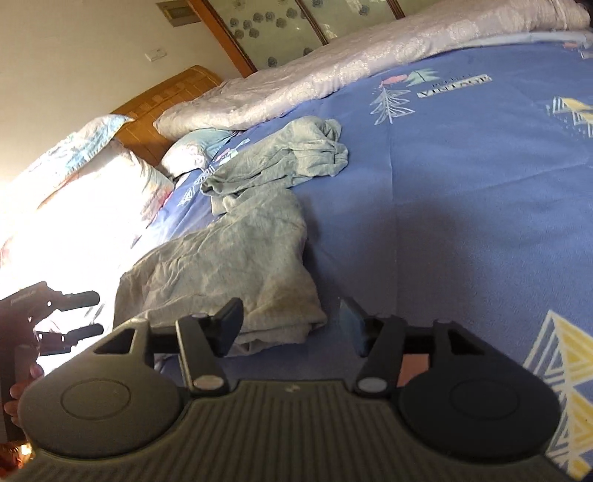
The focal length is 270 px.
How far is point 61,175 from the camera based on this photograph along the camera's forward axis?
581 mm

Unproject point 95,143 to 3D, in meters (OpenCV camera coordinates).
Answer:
(-0.618, -0.302, 0.666)

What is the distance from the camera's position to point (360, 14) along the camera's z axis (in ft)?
4.953

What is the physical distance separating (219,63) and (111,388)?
2380 mm

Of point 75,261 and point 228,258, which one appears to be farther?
point 75,261

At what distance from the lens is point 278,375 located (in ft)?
0.664

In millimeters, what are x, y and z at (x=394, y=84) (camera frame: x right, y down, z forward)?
(250, -381, 567)

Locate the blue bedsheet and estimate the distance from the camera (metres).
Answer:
(463,222), 0.212 metres

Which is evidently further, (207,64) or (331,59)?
(207,64)

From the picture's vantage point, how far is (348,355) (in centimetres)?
18.6

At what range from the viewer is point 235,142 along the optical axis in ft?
3.130

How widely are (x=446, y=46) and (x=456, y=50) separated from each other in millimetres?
34

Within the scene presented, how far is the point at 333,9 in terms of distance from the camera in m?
1.535

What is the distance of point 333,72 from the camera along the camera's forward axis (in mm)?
754

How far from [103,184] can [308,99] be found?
722mm

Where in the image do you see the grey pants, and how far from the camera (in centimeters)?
(229,256), 26.0 centimeters

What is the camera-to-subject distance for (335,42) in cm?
116.5

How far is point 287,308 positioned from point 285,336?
2.2 centimetres

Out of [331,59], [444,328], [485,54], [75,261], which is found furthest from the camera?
[331,59]
